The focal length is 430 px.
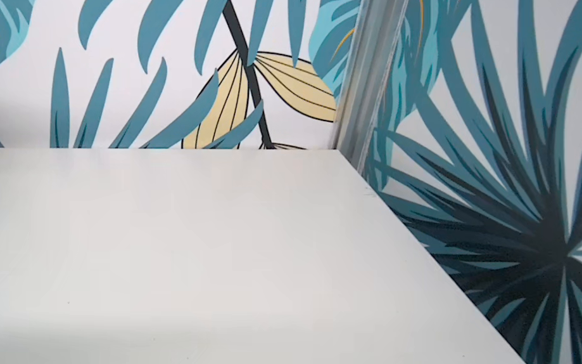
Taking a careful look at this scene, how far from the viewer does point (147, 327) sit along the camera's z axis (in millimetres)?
263

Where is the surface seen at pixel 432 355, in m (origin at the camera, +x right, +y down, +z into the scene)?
(0.086, 0.105, 0.305)

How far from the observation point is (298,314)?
30.7 centimetres

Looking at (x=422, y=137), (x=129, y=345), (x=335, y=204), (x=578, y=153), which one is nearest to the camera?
(x=129, y=345)

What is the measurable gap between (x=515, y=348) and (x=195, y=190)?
289 mm

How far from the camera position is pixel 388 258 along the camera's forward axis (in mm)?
387

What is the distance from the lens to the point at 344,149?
569mm

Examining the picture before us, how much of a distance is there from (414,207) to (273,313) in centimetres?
24.5

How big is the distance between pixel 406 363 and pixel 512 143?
0.190 m

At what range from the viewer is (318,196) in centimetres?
44.9

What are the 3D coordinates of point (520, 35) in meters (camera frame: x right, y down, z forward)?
(0.164, -0.102, 0.382)

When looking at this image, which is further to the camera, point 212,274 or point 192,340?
point 212,274

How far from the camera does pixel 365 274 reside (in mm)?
361

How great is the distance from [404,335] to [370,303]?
3.1cm

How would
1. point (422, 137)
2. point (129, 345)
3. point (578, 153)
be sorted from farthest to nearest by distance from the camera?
point (422, 137) → point (578, 153) → point (129, 345)

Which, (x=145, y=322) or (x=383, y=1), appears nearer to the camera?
(x=145, y=322)

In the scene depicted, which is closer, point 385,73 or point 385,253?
point 385,253

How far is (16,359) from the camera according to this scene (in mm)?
217

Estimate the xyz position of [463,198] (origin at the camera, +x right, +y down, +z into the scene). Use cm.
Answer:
(14.6, 1.5, 43.4)

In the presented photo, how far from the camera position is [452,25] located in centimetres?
44.8

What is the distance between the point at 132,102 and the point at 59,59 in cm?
9.1

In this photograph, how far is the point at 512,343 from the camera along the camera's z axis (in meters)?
0.389

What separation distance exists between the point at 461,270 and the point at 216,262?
0.231 metres
